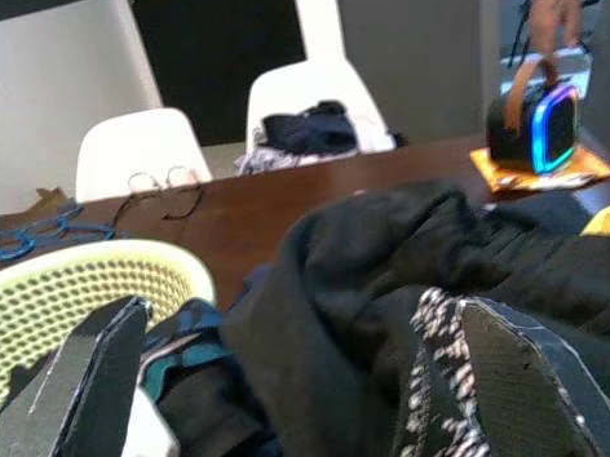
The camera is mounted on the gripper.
> Can you tell how far the spot at (124,165) is from the camera? [cm] Round it. Don't use digits.
One hundred centimetres.
> Please compare the spot at (98,227) and the spot at (253,137) and say which is nearer to the camera.
The spot at (98,227).
> Which is nearer to us in this shot, the spot at (555,226) or the spot at (371,252)?
The spot at (371,252).
